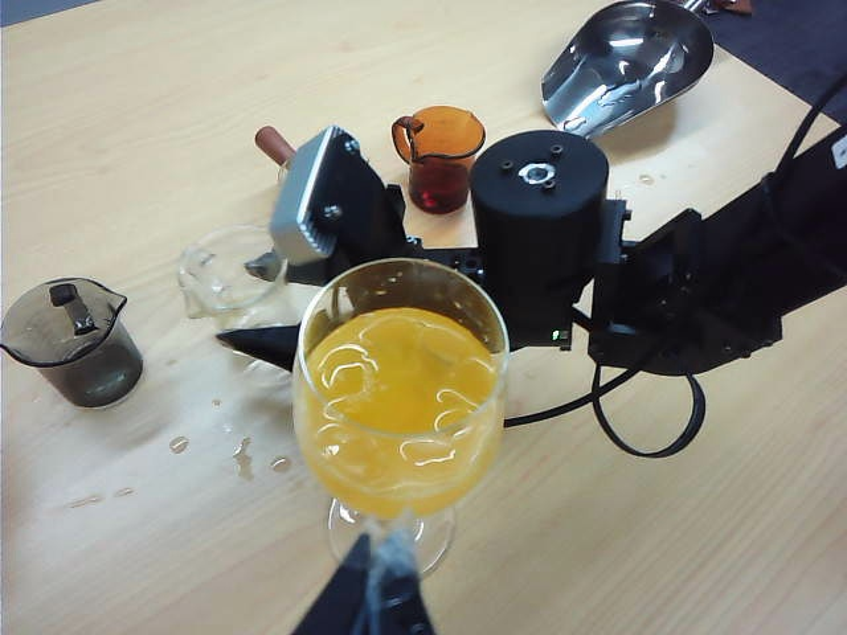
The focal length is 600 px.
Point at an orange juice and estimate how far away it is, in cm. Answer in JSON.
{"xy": [399, 416], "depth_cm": 20.9}
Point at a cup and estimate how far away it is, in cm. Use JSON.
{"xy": [440, 139], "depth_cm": 45.6}
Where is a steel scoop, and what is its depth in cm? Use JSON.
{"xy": [639, 52], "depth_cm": 59.8}
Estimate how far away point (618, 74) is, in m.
0.589
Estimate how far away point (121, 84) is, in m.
0.537
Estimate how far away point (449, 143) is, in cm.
45.2
